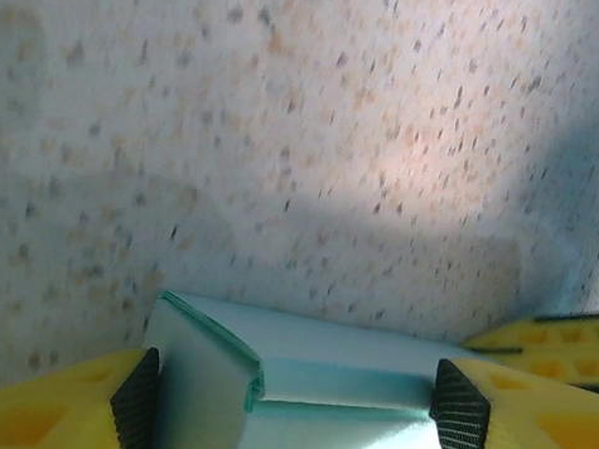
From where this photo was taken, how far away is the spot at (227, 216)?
About 4.3 in from the camera.
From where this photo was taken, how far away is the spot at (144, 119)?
About 3.6 in from the camera.
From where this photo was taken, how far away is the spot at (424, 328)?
About 6.3 in from the camera.
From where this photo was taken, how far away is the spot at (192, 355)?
About 3.4 in from the camera.
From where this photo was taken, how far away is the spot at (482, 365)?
About 3.3 in from the camera.
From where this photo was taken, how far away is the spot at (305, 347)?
About 3.6 in from the camera.
